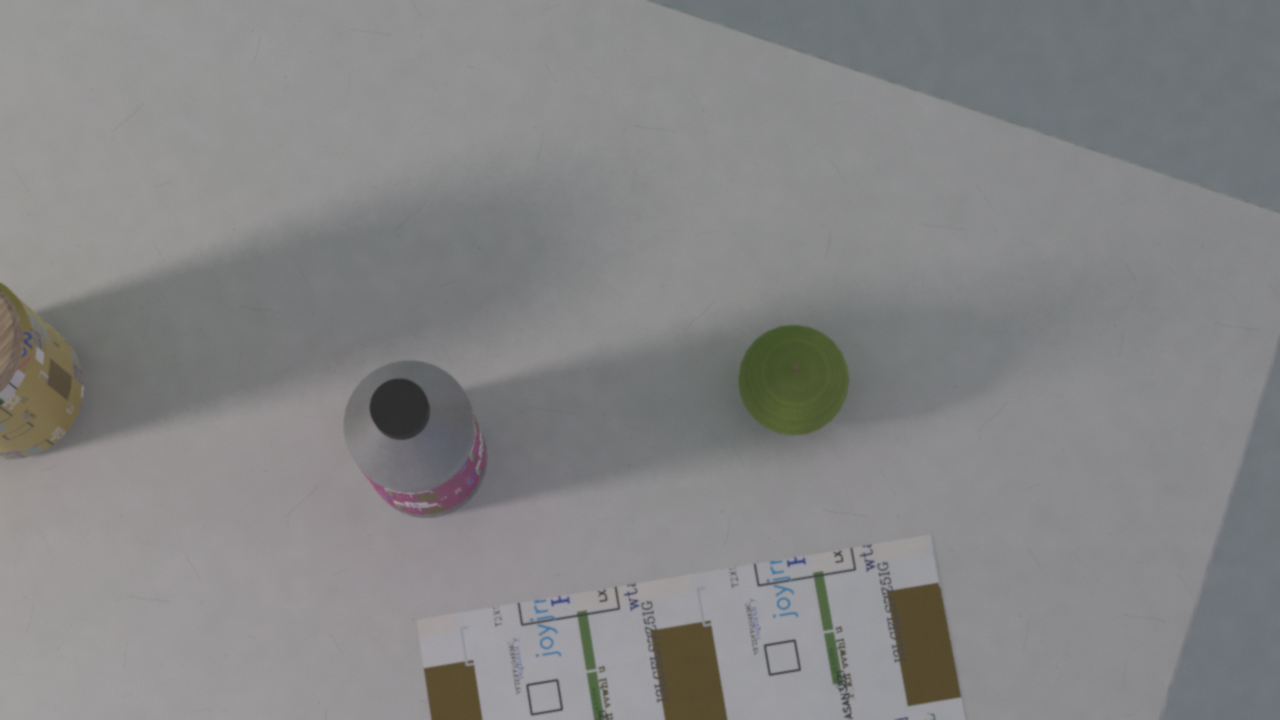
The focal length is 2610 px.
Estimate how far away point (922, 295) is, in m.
1.515
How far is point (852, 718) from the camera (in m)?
1.468
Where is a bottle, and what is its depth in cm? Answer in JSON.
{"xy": [416, 438], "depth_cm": 135.1}
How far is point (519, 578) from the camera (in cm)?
148.5
